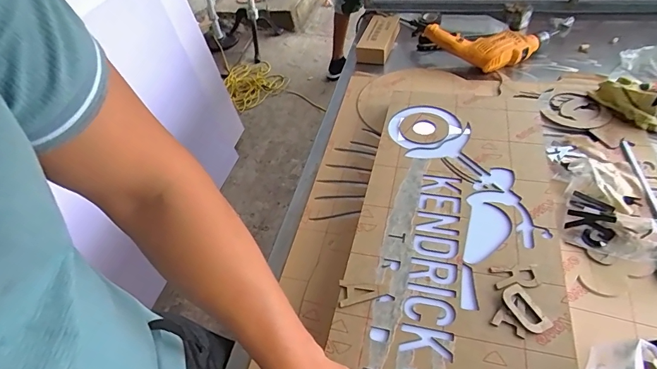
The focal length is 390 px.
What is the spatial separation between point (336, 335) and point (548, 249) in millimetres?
340

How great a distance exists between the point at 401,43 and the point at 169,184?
0.977 meters

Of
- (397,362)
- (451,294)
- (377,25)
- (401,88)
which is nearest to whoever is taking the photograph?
(397,362)

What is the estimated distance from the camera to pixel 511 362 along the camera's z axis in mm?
488

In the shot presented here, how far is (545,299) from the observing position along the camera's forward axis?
535mm

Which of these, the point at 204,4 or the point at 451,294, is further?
the point at 204,4

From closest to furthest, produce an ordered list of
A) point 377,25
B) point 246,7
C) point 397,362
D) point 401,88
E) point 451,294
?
point 397,362 < point 451,294 < point 401,88 < point 377,25 < point 246,7

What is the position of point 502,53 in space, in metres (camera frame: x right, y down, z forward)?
(0.443, -0.334, 1.005)

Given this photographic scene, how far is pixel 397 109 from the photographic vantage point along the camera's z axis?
34.59 inches

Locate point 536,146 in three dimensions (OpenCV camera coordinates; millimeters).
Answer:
(389, -70, 740)

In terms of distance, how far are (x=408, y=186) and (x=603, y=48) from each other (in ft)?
2.634

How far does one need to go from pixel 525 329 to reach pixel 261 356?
0.349 m

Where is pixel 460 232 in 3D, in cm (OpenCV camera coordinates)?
(21.0, 7.7, 62.6)

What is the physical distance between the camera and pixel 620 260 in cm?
59.1

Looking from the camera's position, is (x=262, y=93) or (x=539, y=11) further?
(x=262, y=93)

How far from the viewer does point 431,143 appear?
2.545ft

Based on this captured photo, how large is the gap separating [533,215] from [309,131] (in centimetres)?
152.8

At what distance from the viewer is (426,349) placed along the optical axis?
507 millimetres

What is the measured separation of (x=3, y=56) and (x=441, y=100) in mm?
787

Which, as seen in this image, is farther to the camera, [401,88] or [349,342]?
[401,88]

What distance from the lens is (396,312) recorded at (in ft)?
1.789

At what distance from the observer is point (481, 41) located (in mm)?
1006

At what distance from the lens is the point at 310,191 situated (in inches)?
30.77
